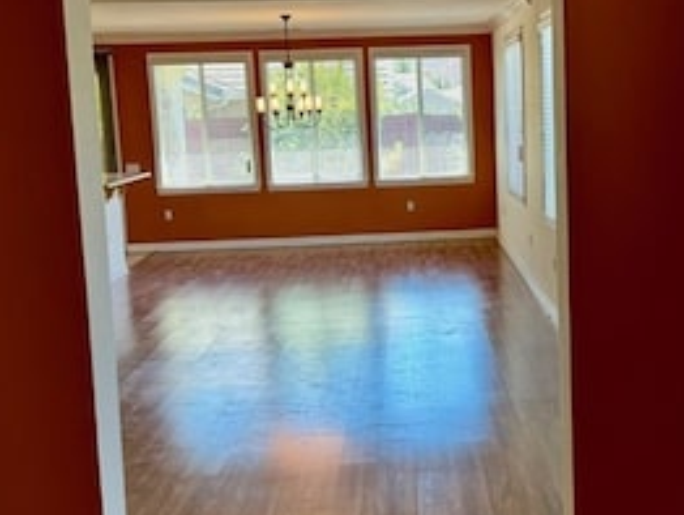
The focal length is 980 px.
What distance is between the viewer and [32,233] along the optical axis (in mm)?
3020

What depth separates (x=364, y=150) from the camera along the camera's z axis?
36.1 feet

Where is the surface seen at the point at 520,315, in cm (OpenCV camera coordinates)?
(132, 42, 710)

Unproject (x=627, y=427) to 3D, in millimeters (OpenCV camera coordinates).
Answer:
(891, 528, 2981)

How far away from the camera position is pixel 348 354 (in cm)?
632

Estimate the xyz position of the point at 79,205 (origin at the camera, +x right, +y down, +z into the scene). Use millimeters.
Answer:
(-760, -157, 3019)

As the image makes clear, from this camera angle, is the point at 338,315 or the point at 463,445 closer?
the point at 463,445

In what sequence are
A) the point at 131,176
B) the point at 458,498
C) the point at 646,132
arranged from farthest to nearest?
the point at 131,176 > the point at 458,498 > the point at 646,132

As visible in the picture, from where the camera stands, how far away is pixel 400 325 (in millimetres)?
7043

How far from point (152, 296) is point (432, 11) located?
3.52m

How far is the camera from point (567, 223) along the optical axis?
292cm

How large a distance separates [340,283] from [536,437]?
4.44m

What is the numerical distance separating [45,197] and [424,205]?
326 inches

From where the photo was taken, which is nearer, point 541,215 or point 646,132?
point 646,132

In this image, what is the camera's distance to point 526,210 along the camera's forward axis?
8.33 meters

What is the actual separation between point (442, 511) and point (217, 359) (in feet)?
9.54

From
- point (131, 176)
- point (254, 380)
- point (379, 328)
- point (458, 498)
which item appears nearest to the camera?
point (458, 498)

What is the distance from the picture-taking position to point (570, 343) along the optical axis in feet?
9.75

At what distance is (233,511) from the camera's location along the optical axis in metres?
4.01

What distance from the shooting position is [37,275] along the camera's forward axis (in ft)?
9.97

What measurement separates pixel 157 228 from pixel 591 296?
8.81 meters

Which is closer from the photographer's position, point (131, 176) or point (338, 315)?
point (338, 315)

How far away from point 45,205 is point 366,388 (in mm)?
2894
